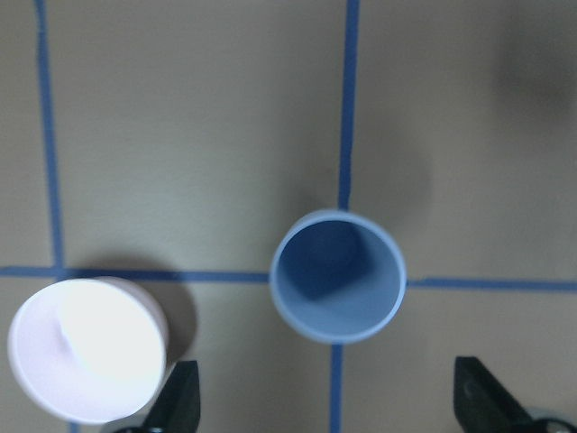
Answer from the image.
### Find the depth of point (17, 111). Answer in cm. Tell me briefly.
Relative to the camera, point (17, 111) sits at a depth of 33.6 cm.

### depth from camera for point (113, 151)
Answer in cm. Tell me briefly.
The z-distance from the camera to point (113, 151) is 33.9 cm.

### Determine the distance from point (17, 111) to point (113, 151). Answer in cm. Tell me briefly.
A string stretched from point (17, 111) to point (113, 151) would measure 8.3 cm.

